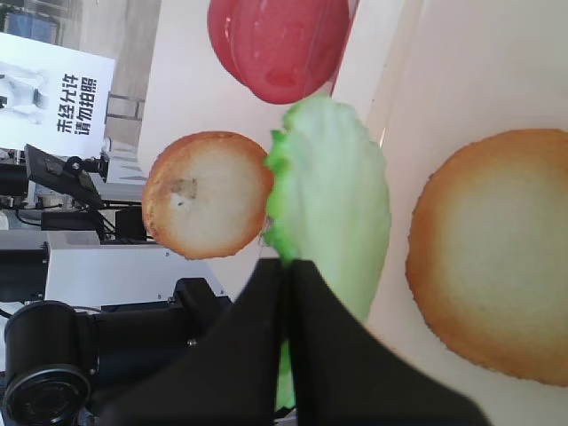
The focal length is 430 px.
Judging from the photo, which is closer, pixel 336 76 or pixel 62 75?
pixel 336 76

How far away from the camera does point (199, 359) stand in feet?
0.233

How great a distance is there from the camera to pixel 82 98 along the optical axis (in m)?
2.395

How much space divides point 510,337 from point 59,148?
2632mm

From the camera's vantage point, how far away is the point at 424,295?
19.7 centimetres

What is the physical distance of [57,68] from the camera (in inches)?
90.88

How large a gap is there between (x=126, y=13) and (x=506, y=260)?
14.151 ft

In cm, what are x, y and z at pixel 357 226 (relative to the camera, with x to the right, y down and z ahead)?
(2.7, 1.1, 16.6)

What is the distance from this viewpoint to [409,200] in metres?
0.226

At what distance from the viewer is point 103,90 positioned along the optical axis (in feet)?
8.003

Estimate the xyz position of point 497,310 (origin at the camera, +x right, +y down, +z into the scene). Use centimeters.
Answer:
(8.2, 4.3, 16.9)

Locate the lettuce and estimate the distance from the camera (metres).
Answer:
[333,190], 0.155 metres

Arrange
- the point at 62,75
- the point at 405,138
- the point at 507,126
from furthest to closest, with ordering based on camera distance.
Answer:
the point at 62,75, the point at 405,138, the point at 507,126

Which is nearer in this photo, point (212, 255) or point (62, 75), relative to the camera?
point (212, 255)

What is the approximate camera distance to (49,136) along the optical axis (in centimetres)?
237.0

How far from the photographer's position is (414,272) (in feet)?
0.663

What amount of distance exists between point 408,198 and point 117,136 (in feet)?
11.209

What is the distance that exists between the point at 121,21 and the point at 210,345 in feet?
14.808
